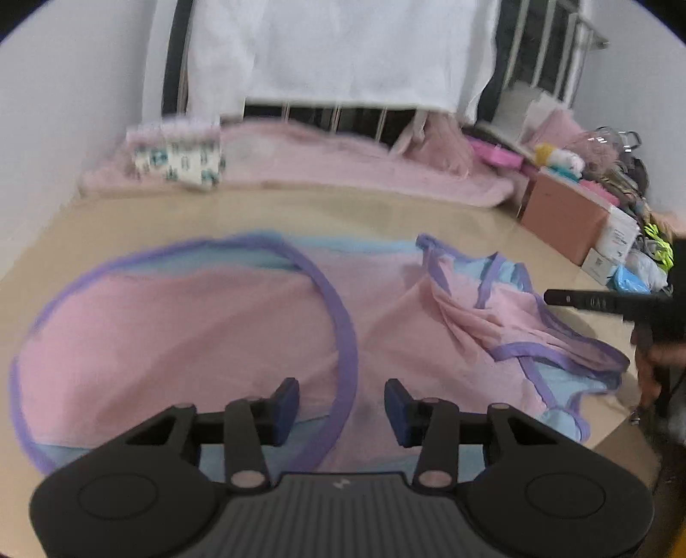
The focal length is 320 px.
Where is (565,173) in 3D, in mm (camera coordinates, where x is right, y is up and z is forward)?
(474, 291, 509)

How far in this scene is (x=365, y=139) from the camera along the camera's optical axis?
773 mm

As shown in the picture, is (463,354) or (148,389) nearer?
(148,389)

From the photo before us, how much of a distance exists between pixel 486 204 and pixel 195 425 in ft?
2.331

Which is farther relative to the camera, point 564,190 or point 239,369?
point 564,190

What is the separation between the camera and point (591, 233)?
1.473 feet

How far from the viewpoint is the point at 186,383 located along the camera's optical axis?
16.4 cm

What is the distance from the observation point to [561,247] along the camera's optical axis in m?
0.518

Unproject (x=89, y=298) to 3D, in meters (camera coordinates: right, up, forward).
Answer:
(-0.203, 0.009, 0.195)

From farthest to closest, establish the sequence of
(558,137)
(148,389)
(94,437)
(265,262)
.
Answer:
(558,137)
(265,262)
(148,389)
(94,437)

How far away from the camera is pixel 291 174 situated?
1.590 feet

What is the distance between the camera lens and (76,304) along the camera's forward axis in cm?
18.7

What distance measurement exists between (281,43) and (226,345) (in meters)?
0.693

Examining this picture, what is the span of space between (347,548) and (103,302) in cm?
24.6

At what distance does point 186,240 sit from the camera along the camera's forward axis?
0.977 feet

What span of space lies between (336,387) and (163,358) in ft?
0.358

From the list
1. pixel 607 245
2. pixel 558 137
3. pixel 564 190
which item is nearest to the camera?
pixel 607 245

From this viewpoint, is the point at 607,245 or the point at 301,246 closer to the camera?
the point at 301,246

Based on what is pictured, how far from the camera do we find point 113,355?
165mm

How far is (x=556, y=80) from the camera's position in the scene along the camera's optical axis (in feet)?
2.428

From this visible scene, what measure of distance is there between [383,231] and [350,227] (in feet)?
0.142

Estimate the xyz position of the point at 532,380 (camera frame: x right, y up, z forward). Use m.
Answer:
(0.147, -0.055, 0.211)

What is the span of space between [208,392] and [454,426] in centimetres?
13.2
